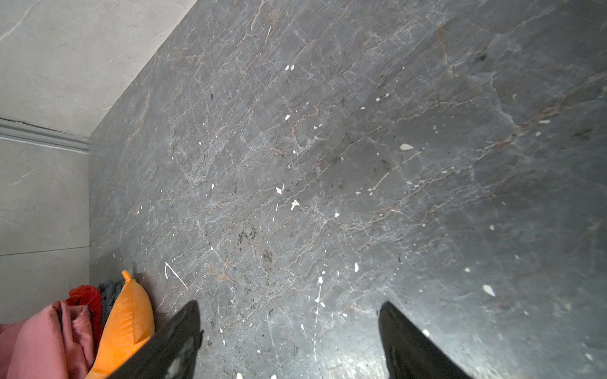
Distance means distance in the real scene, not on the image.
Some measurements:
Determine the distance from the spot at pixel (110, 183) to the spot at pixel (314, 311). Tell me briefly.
~0.522 m
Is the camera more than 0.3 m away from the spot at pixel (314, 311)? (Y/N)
N
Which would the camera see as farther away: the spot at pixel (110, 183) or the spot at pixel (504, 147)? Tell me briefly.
It would be the spot at pixel (110, 183).
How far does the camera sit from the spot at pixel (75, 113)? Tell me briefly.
Around 0.537 m.
